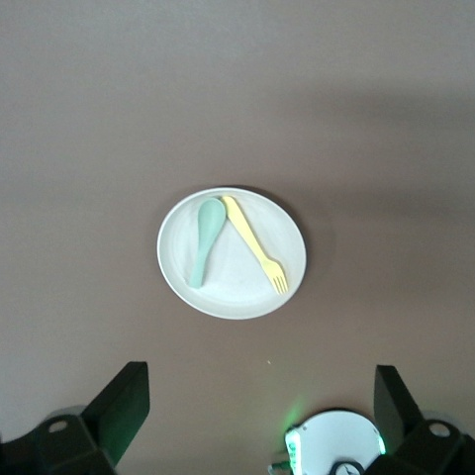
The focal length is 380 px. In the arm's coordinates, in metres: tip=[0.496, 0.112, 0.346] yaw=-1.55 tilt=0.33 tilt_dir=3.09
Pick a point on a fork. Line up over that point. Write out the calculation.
Fork: pixel (271, 267)
Where the gripper would land: (285, 178)
Error right in the picture: about -0.022 m
Error up in the picture: about -0.127 m
Picture right, in the arm's axes = (cos(yaw), sin(yaw)) = (cos(-1.55), sin(-1.55)) = (0.021, -1.000)
Picture up, in the arm's axes = (-sin(yaw), cos(yaw)) = (1.000, 0.021)
Move = error right * picture right + error up * picture up = -0.022 * (0.021, -1.000) + (-0.127) * (1.000, 0.021) = (-0.127, 0.019) m
Goal = tip + move = (0.496, 0.112) + (-0.127, 0.019) = (0.369, 0.131) m
Length of the move = sqrt((-0.127)^2 + 0.019^2) = 0.128 m
Already lined up (within 0.02 m)? 0.128 >= 0.02, so no
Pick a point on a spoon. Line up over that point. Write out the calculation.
Spoon: pixel (212, 213)
Where the gripper would land: (285, 178)
Error right in the picture: about -0.096 m
Error up in the picture: about -0.042 m
Picture right, in the arm's axes = (cos(yaw), sin(yaw)) = (cos(-1.55), sin(-1.55)) = (0.021, -1.000)
Picture up, in the arm's axes = (-sin(yaw), cos(yaw)) = (1.000, 0.021)
Move = error right * picture right + error up * picture up = -0.096 * (0.021, -1.000) + (-0.042) * (1.000, 0.021) = (-0.044, 0.095) m
Goal = tip + move = (0.496, 0.112) + (-0.044, 0.095) = (0.452, 0.207) m
Length of the move = sqrt((-0.044)^2 + 0.095^2) = 0.105 m
Already lined up (within 0.02 m)? 0.105 >= 0.02, so no
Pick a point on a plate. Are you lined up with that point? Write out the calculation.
Plate: pixel (237, 291)
Where the gripper would land: (285, 178)
Error right in the picture: about -0.075 m
Error up in the picture: about -0.168 m
Picture right, in the arm's axes = (cos(yaw), sin(yaw)) = (cos(-1.55), sin(-1.55)) = (0.021, -1.000)
Picture up, in the arm's axes = (-sin(yaw), cos(yaw)) = (1.000, 0.021)
Move = error right * picture right + error up * picture up = -0.075 * (0.021, -1.000) + (-0.168) * (1.000, 0.021) = (-0.170, 0.071) m
Goal = tip + move = (0.496, 0.112) + (-0.170, 0.071) = (0.326, 0.183) m
Length of the move = sqrt((-0.170)^2 + 0.071^2) = 0.184 m
Lined up (within 0.02 m)? 0.184 >= 0.02, so no
